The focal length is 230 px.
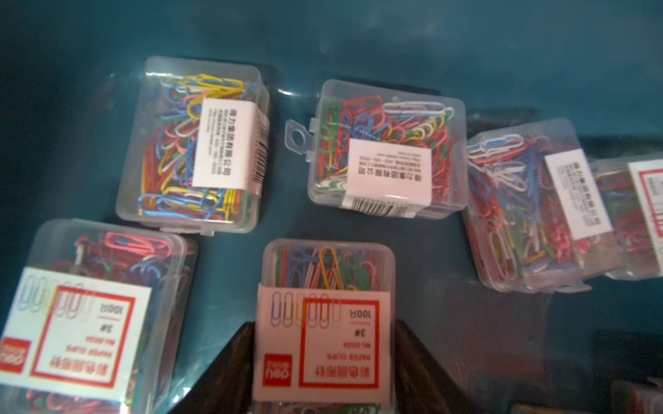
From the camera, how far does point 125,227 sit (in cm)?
9.5

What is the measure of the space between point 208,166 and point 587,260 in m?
0.17

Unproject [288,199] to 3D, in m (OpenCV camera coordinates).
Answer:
(-0.019, -0.001, 0.121)

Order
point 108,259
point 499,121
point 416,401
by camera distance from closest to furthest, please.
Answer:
point 416,401
point 108,259
point 499,121

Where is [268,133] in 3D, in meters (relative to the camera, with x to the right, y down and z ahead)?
(-0.030, -0.034, 0.125)

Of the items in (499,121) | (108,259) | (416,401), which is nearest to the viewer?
(416,401)

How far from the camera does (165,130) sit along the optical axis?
0.327ft

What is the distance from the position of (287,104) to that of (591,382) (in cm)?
20.6

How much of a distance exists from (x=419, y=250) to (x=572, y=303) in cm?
8.6

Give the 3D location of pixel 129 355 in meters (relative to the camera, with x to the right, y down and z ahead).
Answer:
(-0.073, 0.054, 0.087)

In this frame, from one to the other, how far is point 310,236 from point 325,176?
0.03 metres

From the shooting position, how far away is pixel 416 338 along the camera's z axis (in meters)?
0.08

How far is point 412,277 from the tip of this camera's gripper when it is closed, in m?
0.05

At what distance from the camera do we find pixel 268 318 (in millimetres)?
79

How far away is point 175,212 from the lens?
0.308 feet

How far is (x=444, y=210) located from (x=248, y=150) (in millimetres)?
90

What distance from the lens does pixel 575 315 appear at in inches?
4.79

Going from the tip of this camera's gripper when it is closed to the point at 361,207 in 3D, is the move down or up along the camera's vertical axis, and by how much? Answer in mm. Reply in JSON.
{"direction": "up", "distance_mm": 48}

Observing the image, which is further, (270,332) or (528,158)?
(528,158)

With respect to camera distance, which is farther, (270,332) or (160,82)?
(160,82)

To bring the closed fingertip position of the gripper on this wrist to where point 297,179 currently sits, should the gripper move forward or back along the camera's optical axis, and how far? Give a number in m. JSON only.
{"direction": "forward", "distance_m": 0.027}

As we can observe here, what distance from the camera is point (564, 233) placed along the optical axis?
0.10 metres

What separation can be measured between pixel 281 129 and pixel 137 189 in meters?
0.07

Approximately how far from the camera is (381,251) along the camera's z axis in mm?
90

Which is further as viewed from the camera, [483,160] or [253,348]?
[483,160]

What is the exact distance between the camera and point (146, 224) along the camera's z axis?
0.324 ft

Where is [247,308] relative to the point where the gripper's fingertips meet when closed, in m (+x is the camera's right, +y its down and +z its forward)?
(-0.038, -0.003, 0.017)
